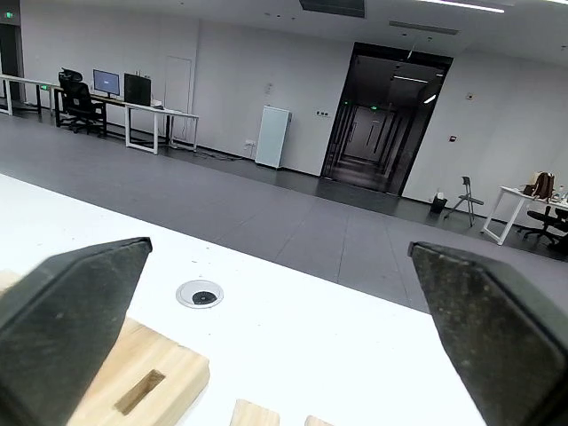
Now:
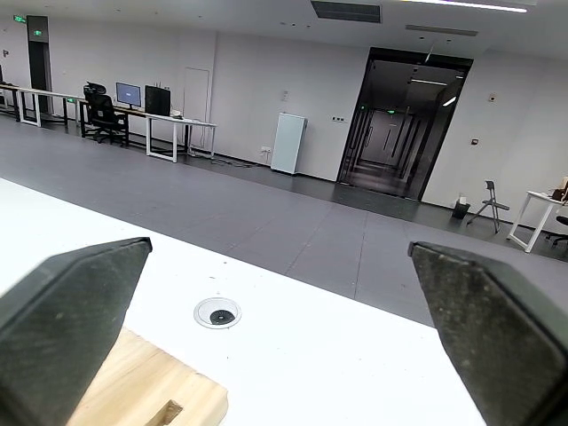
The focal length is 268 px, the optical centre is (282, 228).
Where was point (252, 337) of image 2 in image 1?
[234, 316]
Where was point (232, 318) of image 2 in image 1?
[215, 298]
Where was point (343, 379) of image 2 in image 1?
[320, 351]
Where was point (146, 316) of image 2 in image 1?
hidden
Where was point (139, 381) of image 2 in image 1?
[122, 353]
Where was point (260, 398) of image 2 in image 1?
[241, 369]
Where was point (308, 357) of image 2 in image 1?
[287, 333]
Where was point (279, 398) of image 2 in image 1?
[259, 368]
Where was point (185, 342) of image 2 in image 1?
[168, 320]
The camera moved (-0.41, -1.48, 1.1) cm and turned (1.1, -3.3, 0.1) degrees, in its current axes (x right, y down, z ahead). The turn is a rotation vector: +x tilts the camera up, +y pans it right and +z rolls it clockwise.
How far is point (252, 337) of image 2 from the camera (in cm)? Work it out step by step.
Match in image 1: (234, 316)
Lens distortion: small
With the camera's turn undone = (234, 316) rotated by (-1.1, 3.3, -0.1) degrees = (250, 321)
Shift in y = 321 - 337 = -16 px
Pixels from centre = 321 - 228 = 93 px
Depth = (focal length × move down - pixels from centre × move ahead) / shift = (268 × (-1.48) - 93 × 1.1) / (-16) = (-396.64 - 102.3) / (-16) = -498.94 / (-16) = 31.2 cm
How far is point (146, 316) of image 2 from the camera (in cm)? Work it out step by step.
Match in image 1: hidden, so can't triangulate
Depth ≈ 31.1 cm
